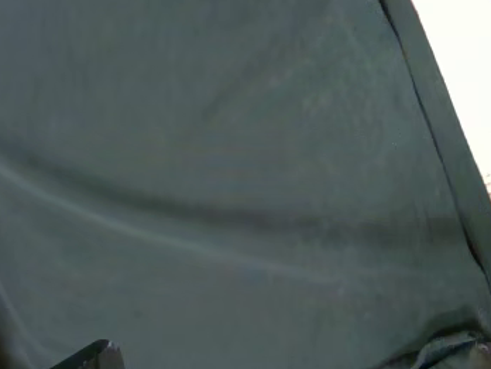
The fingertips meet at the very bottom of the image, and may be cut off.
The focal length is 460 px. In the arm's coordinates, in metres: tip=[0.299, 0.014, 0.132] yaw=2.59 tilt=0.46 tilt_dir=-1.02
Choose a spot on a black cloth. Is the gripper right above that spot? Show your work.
Black cloth: pixel (179, 184)
Spot straight below the gripper: (413, 211)
Gap right in the image ≈ -0.140 m
Gap up in the image ≈ 0.001 m
Image right, in the arm's axes = (cos(yaw), sin(yaw)) = (cos(2.59), sin(2.59)) = (-0.852, 0.524)
Image up, in the arm's axes = (-sin(yaw), cos(yaw)) = (-0.524, -0.852)
Move = gap right × image right + gap up × image up = -0.140 × (-0.852, 0.524) + 0.001 × (-0.524, -0.852) = (0.119, -0.074) m
New position = tip + move = (0.299, 0.014) + (0.119, -0.074) = (0.418, -0.060) m
Distance to move = √(0.119² + (-0.074)²) = 0.140 m
Lined up (within 0.02 m)? 0.140 ≥ 0.02, so no
